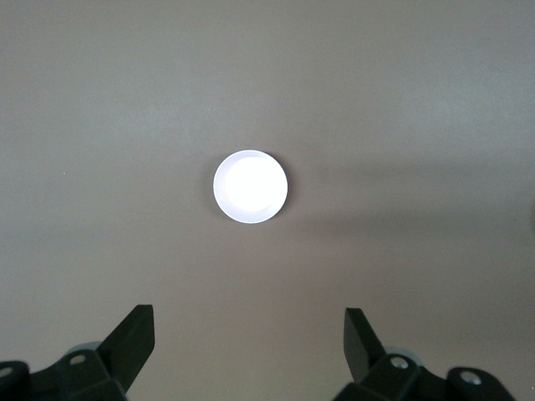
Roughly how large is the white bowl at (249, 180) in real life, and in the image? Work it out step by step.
True size ≈ 12.1 cm
Edge pixels: (224, 160), (276, 212)
Apparent size = sqrt((276 - 224)^2 + (212 - 160)^2) = 74 px
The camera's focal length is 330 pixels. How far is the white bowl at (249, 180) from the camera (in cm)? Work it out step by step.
Depth = focal length * true size / apparent size = 330 * 12.1 / 74 = 54.0 cm
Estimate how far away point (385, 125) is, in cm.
53.9
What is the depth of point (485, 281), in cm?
58.2
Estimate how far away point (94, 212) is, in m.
0.585
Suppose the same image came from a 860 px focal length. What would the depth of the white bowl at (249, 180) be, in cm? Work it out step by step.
Depth = focal length * true size / apparent size = 860 * 12.1 / 74 = 140.6 cm
